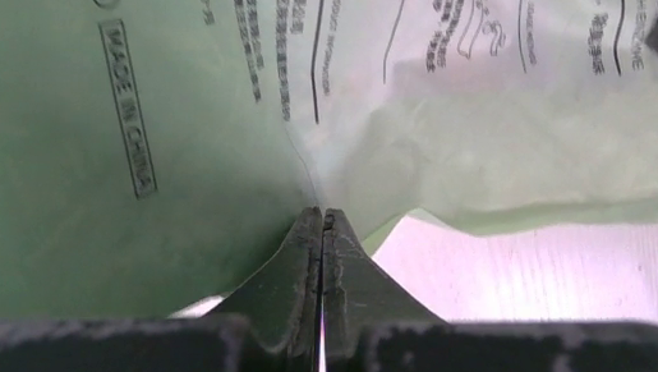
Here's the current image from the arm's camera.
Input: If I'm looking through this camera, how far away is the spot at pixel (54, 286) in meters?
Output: 0.143
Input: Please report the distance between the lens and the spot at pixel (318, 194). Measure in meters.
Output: 0.157
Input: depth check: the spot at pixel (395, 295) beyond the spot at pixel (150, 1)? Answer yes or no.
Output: No.
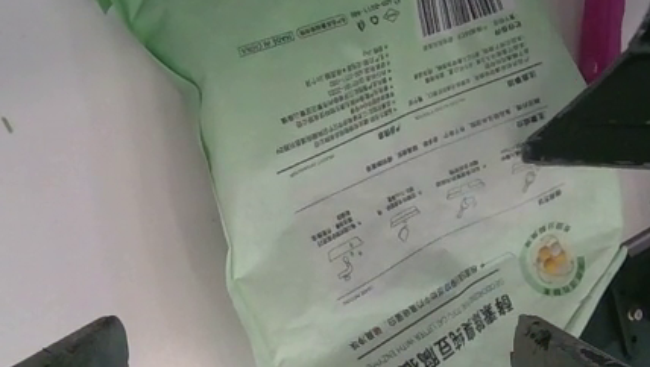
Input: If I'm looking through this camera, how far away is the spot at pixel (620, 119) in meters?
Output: 0.351
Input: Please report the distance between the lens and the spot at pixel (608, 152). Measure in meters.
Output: 0.356
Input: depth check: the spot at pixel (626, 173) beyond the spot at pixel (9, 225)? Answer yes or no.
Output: Yes.
